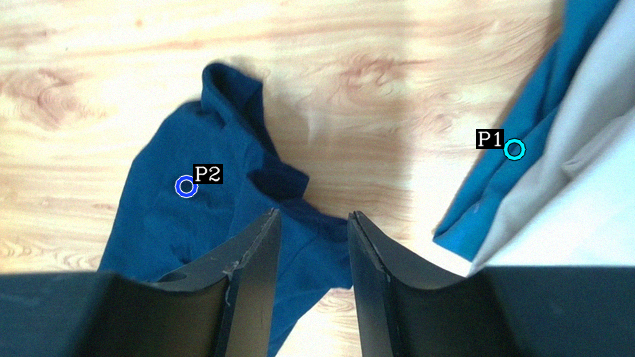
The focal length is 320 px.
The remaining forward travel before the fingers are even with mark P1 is 2.2 inches.
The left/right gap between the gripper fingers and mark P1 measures 4.9 inches to the right.
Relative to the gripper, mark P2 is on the left.
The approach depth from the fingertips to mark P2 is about 3.7 inches.
